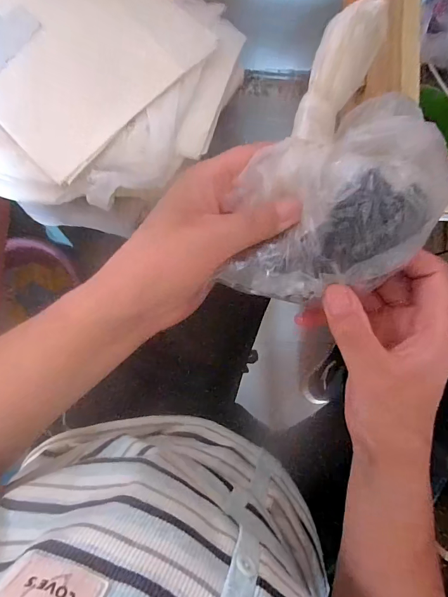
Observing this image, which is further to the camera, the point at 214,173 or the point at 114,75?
the point at 114,75

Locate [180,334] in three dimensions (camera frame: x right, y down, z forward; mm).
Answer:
(-54, 46, 481)

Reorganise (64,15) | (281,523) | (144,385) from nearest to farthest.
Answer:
(281,523) < (144,385) < (64,15)

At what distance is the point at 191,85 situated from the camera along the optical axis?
1.647 feet

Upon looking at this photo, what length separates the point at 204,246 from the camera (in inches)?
8.14

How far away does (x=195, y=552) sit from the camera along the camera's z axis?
7.74 inches

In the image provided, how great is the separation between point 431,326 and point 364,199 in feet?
0.26

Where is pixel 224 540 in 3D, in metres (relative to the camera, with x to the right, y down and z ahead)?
(0.000, 0.137, 0.211)

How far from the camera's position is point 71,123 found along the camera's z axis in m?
0.51

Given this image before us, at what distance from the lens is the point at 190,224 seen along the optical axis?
0.21 metres

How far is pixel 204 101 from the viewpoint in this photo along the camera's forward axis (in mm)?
506

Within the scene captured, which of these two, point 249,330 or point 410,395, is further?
point 249,330

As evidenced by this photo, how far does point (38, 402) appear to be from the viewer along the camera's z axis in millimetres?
242

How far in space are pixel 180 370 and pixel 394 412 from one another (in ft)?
1.03

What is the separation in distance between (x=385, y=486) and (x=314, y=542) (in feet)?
0.67

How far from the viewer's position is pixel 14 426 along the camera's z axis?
24.6cm

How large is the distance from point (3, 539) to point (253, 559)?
13.8 centimetres

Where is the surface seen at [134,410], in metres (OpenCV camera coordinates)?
(-0.109, 0.136, 0.462)

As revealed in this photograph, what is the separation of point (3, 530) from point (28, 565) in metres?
0.06

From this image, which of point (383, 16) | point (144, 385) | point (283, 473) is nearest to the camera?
point (383, 16)

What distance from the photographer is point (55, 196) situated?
507 millimetres

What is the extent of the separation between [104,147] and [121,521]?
0.45 metres

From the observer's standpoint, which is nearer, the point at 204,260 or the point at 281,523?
the point at 204,260
